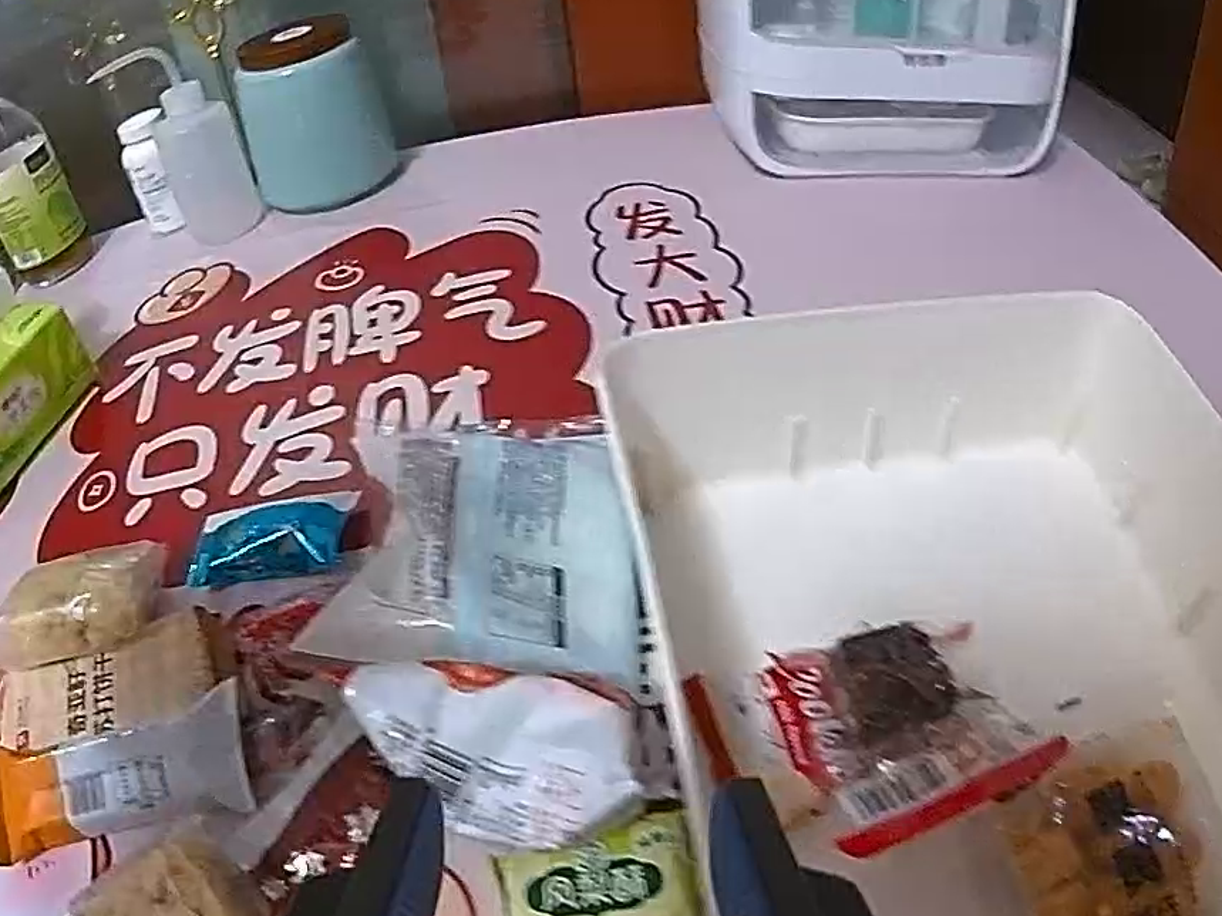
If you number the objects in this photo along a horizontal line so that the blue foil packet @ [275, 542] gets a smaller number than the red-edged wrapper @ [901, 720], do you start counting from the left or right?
left
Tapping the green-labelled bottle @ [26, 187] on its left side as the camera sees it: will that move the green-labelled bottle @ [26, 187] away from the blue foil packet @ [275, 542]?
no
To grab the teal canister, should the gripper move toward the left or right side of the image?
left
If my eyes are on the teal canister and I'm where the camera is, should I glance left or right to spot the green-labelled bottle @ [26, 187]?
left
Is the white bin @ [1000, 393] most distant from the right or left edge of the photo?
left
